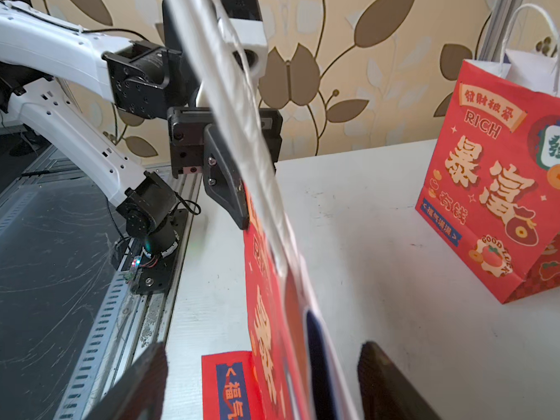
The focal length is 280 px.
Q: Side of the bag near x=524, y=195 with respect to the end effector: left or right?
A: right
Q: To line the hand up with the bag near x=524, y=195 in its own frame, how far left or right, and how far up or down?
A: 31.7 centimeters right, 5.9 centimeters down
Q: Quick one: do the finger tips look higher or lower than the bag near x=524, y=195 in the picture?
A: lower
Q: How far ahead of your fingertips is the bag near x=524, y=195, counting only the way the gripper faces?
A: 25.0 centimeters
